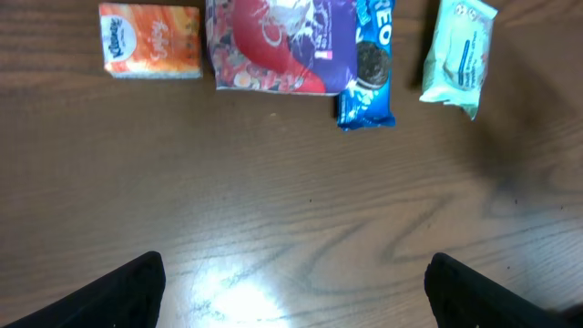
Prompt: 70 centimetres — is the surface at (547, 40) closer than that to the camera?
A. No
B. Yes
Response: B

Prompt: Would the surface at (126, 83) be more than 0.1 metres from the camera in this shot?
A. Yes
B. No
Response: A

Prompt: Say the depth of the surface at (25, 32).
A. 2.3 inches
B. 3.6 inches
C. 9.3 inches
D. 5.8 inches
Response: C

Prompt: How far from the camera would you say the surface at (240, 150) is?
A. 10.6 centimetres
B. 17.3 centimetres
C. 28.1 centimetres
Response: C

